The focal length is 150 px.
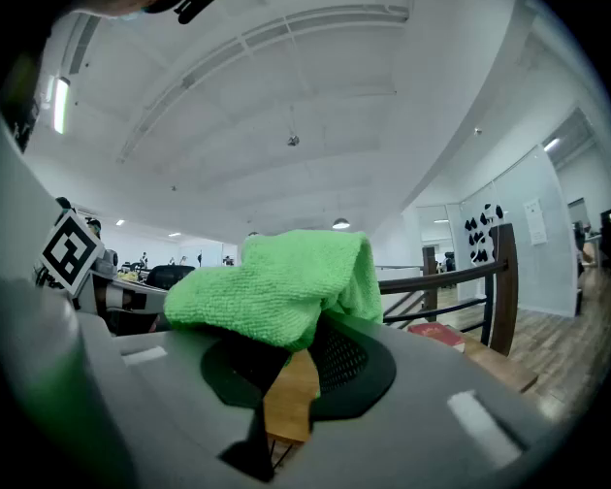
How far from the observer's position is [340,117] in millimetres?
2047

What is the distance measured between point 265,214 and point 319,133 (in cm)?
367.1

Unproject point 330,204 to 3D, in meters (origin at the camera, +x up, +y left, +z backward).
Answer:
(1.366, -0.841, -4.817)

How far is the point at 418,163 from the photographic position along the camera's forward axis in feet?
5.079

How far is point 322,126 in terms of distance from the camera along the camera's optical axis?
7.340ft

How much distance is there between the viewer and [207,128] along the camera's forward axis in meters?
1.972

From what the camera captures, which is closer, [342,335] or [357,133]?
[342,335]

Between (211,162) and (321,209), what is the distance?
366.1 centimetres

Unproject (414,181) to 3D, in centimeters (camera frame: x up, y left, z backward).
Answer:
(92.4, -163.9, -179.0)

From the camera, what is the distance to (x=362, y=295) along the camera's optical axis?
10.4cm

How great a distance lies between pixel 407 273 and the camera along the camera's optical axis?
2029 millimetres

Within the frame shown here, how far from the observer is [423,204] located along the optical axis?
2.900 meters

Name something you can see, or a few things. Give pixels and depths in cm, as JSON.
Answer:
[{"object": "cloth", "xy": [285, 286], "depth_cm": 7.0}]

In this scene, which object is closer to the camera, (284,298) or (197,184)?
(284,298)

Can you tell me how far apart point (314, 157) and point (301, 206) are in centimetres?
208.6

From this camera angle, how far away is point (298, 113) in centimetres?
194.8

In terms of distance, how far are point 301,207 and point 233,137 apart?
309.9 cm

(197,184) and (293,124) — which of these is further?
(197,184)
